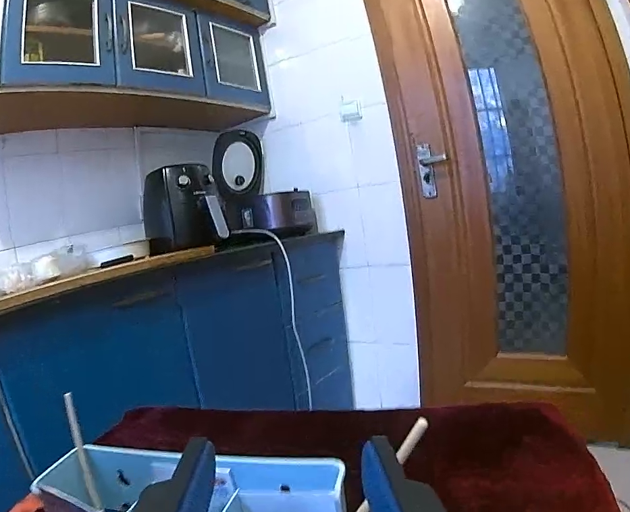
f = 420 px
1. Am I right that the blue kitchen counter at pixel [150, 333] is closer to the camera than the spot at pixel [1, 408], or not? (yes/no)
No
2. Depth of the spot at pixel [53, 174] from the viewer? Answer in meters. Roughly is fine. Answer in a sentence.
The spot at pixel [53, 174] lies at roughly 1.14 meters from the camera.
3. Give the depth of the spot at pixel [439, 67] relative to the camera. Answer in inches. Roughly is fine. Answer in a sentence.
Looking through the camera, the spot at pixel [439, 67] is about 50 inches away.
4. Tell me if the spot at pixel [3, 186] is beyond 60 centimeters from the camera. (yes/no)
Yes
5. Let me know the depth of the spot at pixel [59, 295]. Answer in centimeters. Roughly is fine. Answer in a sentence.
Along the camera's viewing axis, the spot at pixel [59, 295] is 66 centimeters out.
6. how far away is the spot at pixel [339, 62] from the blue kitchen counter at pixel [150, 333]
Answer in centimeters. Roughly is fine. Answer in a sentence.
The estimated distance from the spot at pixel [339, 62] to the blue kitchen counter at pixel [150, 333] is 120 centimeters.
